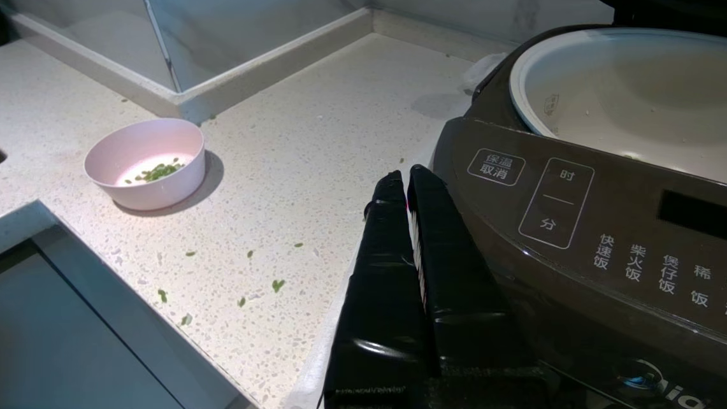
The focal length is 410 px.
Euclidean distance the point at (292,324) to the bowl at (144,162) - 11 inches
distance from the point at (460,74) to the point at (276,325) - 19 inches
lens-to-bowl at (144,162) distance - 19 inches
shallower of the point at (257,49) and the point at (629,260) - the point at (629,260)
